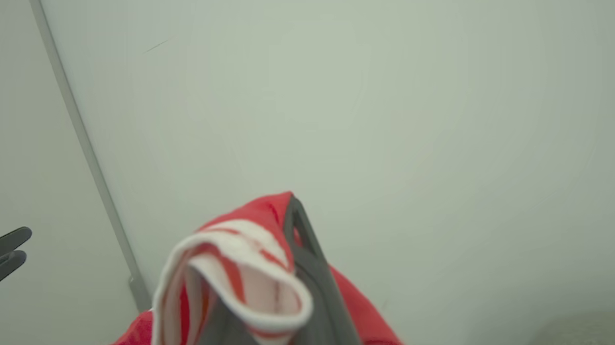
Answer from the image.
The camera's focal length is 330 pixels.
From where the picture was taken, the spot at pixel (113, 266) is about 90.4 centimetres away.
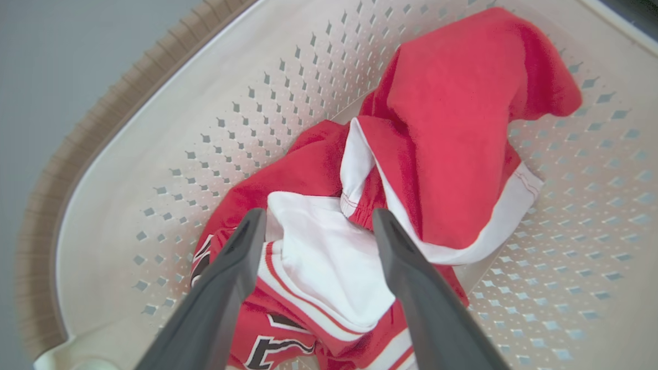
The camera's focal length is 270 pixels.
From where the picture was taken, the spot at pixel (502, 39) is about 15.1 centimetres away.
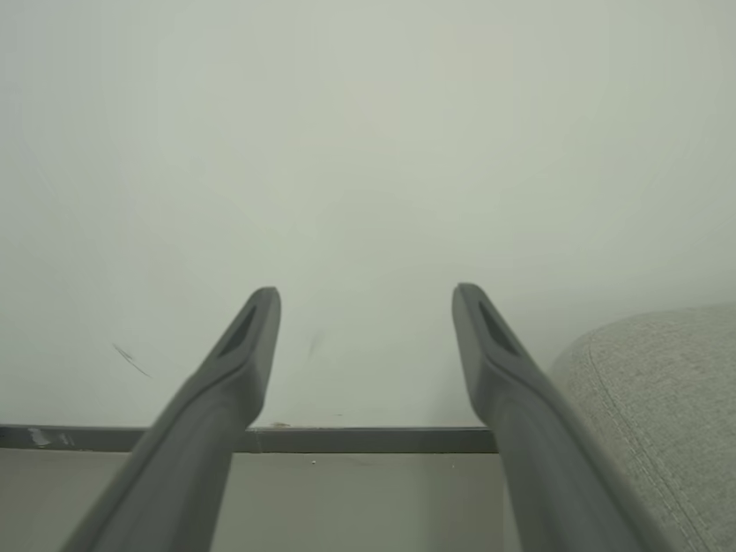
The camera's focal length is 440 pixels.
From where the picture was taken, the spot at pixel (11, 503) is about 58.2 centimetres away.
